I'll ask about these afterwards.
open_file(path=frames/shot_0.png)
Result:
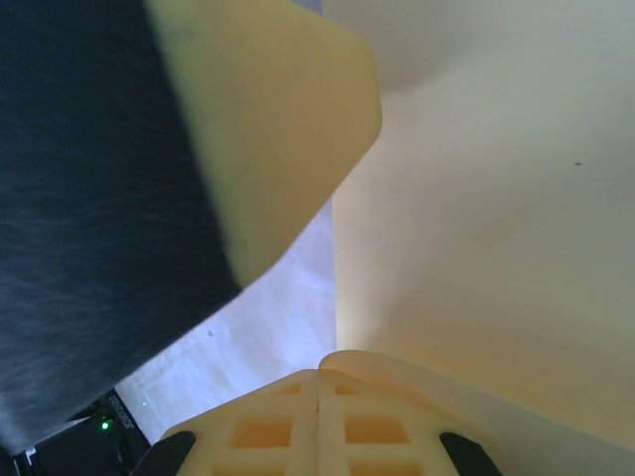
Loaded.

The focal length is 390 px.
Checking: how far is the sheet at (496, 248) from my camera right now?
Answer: 7.6 cm
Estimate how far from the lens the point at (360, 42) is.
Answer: 6.4 cm
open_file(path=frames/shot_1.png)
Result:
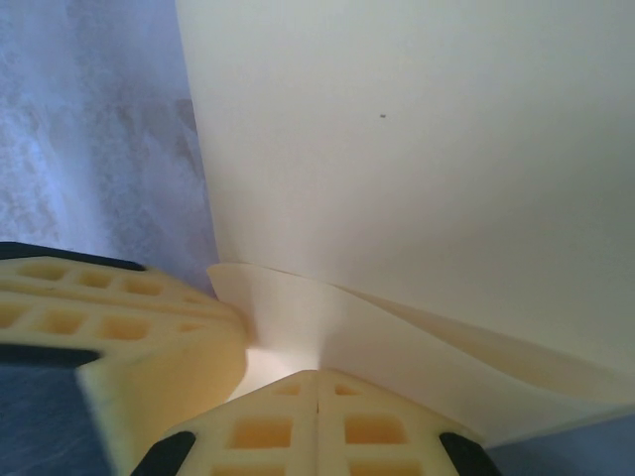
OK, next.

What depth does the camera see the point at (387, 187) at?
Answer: 6.7 cm
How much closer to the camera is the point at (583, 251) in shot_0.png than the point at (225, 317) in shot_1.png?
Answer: 3.3 cm
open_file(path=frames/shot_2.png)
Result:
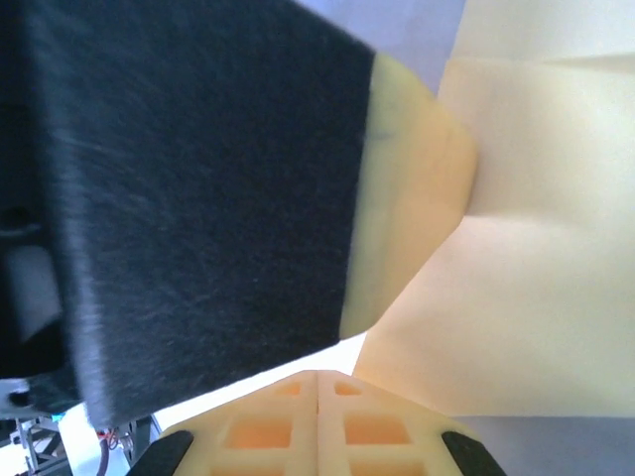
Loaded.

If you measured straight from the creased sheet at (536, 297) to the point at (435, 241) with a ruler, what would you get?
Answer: 2.1 cm
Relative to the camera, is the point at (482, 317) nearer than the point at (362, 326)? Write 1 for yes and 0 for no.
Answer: 0
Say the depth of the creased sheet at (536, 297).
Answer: 7.0 cm
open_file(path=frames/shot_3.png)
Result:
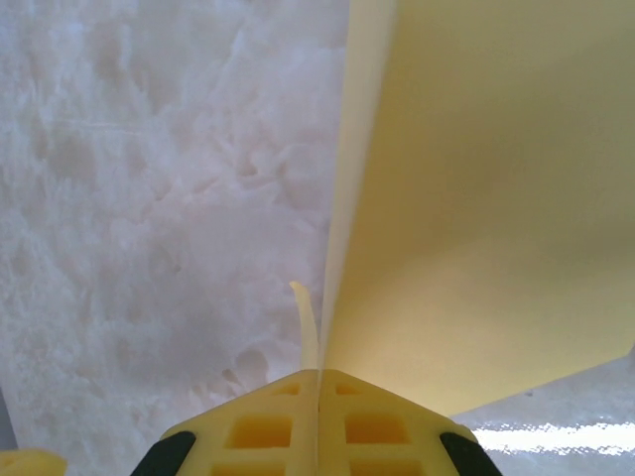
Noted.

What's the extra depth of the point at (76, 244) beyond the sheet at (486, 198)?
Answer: 18.8 cm
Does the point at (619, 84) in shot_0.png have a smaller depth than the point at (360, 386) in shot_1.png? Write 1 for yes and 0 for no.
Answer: 1
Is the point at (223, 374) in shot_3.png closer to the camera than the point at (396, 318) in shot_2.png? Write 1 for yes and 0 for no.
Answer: 0
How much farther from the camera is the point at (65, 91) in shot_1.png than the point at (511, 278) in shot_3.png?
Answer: 2.6 cm
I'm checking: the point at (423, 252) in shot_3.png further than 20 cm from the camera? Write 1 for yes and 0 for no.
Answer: 0
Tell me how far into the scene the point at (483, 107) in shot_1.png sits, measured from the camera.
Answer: 5.3 cm
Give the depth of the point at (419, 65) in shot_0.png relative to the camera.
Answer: 7.8 cm
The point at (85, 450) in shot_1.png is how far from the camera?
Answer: 6.8 cm
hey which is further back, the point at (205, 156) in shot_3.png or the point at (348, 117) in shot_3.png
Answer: the point at (205, 156) in shot_3.png
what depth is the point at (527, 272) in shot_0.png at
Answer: 7.3 cm
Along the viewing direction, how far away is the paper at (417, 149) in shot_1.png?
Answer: 6.1 cm
